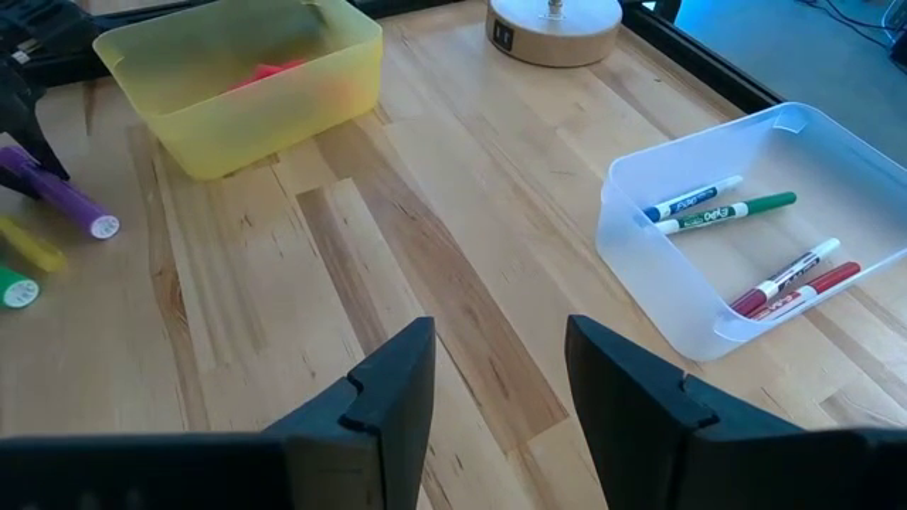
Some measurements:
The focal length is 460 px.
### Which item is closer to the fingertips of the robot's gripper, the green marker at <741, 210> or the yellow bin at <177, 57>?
green marker

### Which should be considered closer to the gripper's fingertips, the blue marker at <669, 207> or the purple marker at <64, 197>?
blue marker

